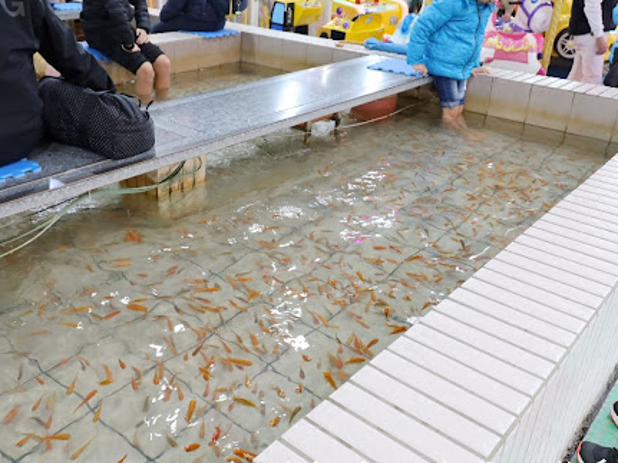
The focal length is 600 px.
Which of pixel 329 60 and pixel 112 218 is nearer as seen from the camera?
pixel 112 218

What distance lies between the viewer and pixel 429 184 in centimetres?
463

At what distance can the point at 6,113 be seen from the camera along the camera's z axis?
2.74m

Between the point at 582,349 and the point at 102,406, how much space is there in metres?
1.78

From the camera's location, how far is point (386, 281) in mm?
3376

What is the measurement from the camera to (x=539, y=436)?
1958 millimetres

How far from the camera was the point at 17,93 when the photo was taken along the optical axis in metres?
2.75

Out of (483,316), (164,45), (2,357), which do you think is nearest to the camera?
(483,316)

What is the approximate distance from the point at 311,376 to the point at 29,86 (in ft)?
6.28

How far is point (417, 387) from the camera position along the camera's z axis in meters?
1.74

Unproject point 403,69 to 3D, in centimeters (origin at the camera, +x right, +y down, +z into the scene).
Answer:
(93, -160, 598)

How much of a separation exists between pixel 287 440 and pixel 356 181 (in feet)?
10.6

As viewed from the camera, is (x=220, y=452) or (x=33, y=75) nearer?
(x=220, y=452)

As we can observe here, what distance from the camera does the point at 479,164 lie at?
5.10m

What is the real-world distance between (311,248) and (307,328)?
77 centimetres

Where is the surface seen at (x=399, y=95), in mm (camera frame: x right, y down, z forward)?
(984, -1497, 6658)

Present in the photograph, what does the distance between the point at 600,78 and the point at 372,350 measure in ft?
19.1

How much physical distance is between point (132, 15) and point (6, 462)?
4932 millimetres

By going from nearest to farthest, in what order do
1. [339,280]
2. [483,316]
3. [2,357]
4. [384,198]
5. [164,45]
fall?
[483,316] → [2,357] → [339,280] → [384,198] → [164,45]

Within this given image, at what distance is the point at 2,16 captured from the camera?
249cm

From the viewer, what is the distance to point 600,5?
6.47m

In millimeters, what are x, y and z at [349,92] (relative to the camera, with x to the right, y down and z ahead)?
(333, -1167, 5051)

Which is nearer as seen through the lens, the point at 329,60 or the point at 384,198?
the point at 384,198
